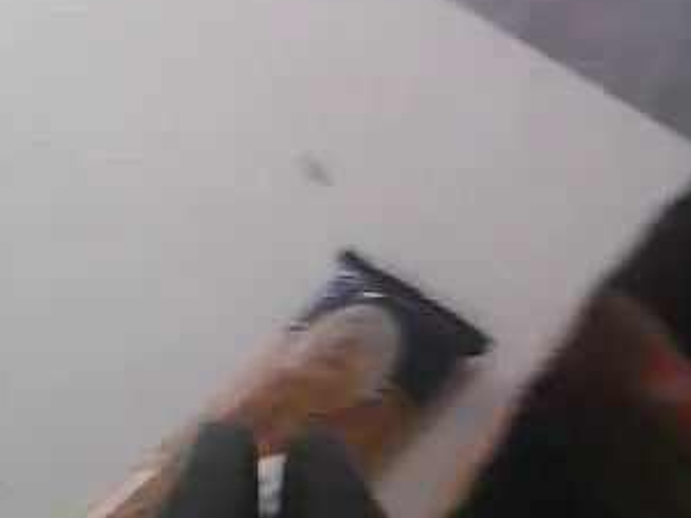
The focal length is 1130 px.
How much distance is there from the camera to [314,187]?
690 mm

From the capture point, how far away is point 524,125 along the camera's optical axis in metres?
0.72

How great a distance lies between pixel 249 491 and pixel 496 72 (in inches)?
26.86

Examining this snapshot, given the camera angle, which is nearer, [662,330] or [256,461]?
[256,461]

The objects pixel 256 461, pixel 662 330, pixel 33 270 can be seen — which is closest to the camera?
pixel 256 461

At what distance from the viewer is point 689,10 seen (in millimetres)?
865

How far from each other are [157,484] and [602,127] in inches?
14.37

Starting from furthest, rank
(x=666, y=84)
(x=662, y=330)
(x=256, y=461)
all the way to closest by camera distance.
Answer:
1. (x=666, y=84)
2. (x=662, y=330)
3. (x=256, y=461)

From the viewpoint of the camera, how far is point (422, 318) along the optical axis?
599 mm

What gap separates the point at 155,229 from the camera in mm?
668

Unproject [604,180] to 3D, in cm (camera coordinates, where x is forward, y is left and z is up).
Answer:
(69.1, -15.4, 4.7)

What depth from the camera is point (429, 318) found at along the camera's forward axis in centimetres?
60.0

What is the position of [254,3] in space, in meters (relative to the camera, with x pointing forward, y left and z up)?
(0.816, 0.066, 0.186)

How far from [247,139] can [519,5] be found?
376 mm

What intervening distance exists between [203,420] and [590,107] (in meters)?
0.33

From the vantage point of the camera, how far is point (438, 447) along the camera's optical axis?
1.876 feet

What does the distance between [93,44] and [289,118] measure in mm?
164

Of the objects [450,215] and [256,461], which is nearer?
[256,461]

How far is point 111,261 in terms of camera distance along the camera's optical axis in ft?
2.14

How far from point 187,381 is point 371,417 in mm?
102

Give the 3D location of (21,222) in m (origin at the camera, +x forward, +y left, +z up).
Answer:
(0.674, 0.195, 0.022)

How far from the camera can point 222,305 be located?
629mm
